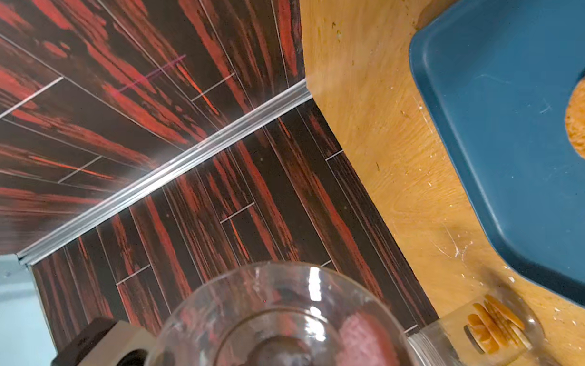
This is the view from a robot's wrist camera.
1. what depth is the spot at 242,1 at
Report lengths in cm.
52.5 cm
2. At what distance from the camera does the spot at 570,131 appear? Report lengths in cm.
18.2 cm
3. Between the spot at 494,358 and the spot at 66,154, which is at greater depth?
The spot at 66,154
4. How far into the scene is the spot at 132,143, counting from the camera? Report lengths in cm.
71.3 cm
5. For this image, is the camera closer to the spot at 102,78 or not, when compared with the spot at 472,110? Answer yes or no.
No
6. Now find how far the spot at 494,358 is from the spot at 102,78. Report lengths in cm.
63.4 cm
